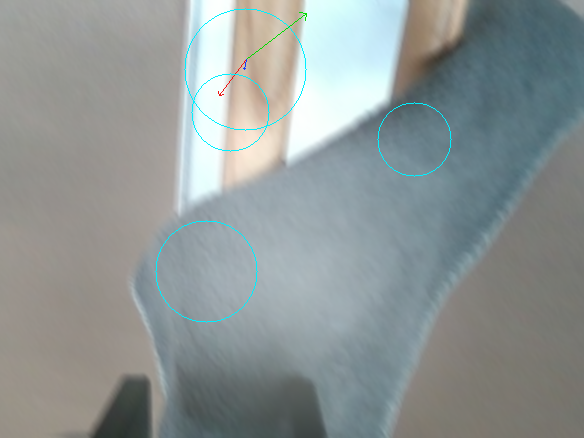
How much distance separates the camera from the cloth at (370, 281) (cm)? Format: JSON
{"result_cm": 16.9}

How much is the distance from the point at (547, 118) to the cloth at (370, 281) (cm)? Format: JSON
{"result_cm": 7.1}

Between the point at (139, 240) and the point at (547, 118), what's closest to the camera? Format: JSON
{"result": "point at (547, 118)"}

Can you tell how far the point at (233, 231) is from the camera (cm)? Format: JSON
{"result_cm": 14.6}

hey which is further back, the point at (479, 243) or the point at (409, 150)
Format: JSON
{"result": "point at (479, 243)"}

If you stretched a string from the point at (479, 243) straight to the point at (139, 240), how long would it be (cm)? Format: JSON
{"result_cm": 16.6}

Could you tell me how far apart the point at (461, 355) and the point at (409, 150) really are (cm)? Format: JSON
{"result_cm": 18.9}

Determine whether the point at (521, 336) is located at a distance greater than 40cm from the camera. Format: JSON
{"result": false}

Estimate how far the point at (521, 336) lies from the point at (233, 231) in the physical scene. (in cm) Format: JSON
{"result_cm": 21.6}

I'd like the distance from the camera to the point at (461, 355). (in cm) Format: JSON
{"result_cm": 31.2}

